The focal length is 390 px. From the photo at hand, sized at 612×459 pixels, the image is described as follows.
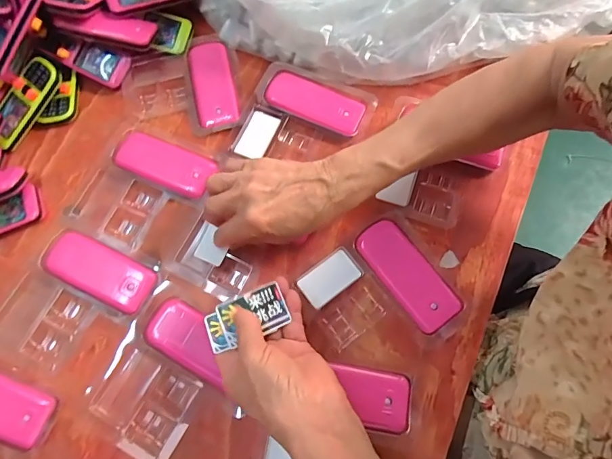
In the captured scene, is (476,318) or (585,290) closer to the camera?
(585,290)

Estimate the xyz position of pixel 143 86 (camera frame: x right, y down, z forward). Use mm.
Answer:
(-185, -163, 444)

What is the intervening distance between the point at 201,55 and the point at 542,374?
43.7cm

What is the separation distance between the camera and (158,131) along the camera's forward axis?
425 mm

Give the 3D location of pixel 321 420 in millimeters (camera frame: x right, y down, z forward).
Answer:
(10, 114, 233)

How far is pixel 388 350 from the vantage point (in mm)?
346

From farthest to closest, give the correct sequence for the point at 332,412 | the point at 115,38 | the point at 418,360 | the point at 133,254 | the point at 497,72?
the point at 115,38 > the point at 133,254 > the point at 418,360 > the point at 497,72 > the point at 332,412

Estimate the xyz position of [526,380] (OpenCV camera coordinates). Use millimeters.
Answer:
(150, 103, 266)

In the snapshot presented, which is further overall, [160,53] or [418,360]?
[160,53]

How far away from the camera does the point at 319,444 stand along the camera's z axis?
0.741ft

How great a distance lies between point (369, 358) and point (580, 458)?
15.9cm

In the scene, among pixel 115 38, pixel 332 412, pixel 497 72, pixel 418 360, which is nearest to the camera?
pixel 332 412

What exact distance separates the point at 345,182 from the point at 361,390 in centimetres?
17.2

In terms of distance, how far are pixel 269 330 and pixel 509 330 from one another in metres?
0.252

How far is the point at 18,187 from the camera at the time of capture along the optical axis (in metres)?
0.397

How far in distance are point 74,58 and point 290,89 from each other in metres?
0.253

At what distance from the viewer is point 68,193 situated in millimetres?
416

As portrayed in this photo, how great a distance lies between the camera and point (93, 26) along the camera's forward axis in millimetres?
426

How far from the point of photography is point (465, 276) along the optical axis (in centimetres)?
36.1

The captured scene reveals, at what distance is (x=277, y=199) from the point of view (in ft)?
1.006

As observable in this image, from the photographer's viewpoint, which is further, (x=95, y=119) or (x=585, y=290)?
(x=95, y=119)

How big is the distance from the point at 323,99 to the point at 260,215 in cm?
17.9

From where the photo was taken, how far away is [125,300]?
0.360 metres
